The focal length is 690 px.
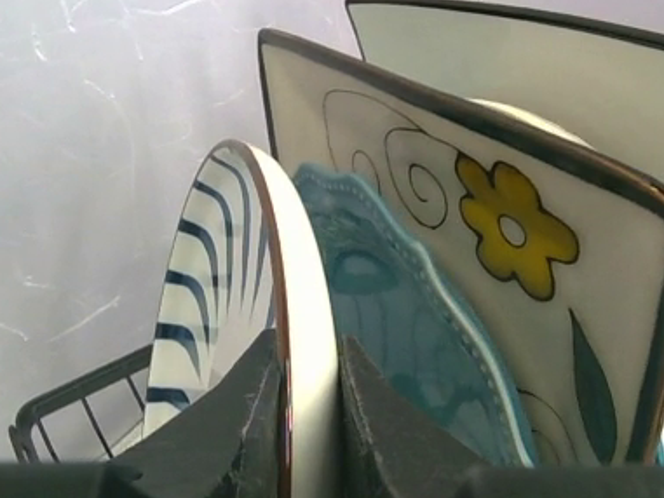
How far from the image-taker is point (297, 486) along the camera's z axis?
10.1 centimetres

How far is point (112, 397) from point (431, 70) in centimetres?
38.6

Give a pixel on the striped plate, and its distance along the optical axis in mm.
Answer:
[216,277], 243 mm

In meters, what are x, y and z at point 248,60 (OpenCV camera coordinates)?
(-0.055, -0.123, 0.447)

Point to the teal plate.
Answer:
[382,293]

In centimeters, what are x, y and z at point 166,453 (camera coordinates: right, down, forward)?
(-2.0, 2.4, 8.0)

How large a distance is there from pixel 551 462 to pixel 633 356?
73 millimetres

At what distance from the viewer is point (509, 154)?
7.21 inches

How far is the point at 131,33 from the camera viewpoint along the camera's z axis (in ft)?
1.183

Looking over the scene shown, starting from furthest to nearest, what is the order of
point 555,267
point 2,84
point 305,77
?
point 2,84, point 305,77, point 555,267

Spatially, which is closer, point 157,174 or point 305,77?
point 305,77

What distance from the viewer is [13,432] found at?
304mm

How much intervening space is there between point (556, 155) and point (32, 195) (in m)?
0.298

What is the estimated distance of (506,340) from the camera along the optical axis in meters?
0.227

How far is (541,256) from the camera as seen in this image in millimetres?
196

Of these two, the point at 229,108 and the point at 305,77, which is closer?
the point at 305,77

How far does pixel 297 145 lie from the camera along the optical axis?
304 mm

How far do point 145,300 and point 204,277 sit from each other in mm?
273

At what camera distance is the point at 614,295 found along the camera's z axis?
174mm
